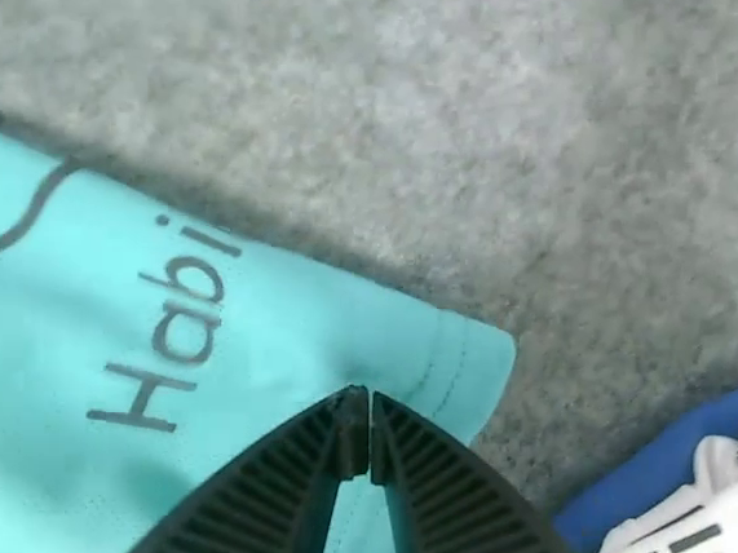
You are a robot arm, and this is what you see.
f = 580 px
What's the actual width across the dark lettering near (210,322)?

0.5 inches

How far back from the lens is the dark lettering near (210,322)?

5.0 inches

